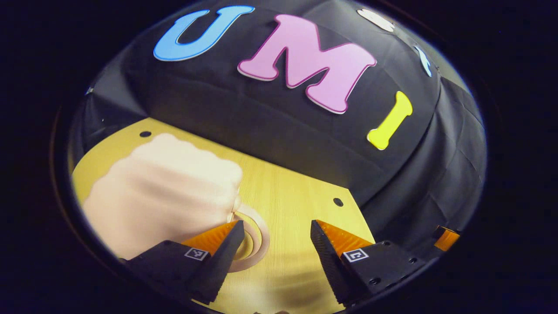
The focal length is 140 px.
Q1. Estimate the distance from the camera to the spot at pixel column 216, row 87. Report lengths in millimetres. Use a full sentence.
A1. Measured from the camera, the spot at pixel column 216, row 87 is 323 mm away.

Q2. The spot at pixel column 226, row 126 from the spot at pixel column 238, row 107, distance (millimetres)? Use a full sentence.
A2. Measured point to point, the spot at pixel column 226, row 126 and the spot at pixel column 238, row 107 are 94 mm apart.

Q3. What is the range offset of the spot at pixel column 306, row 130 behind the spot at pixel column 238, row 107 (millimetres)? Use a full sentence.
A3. The depth gap between the spot at pixel column 238, row 107 and the farther spot at pixel column 306, row 130 is 60 mm.

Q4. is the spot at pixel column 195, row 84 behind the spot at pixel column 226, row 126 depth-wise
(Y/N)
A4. N

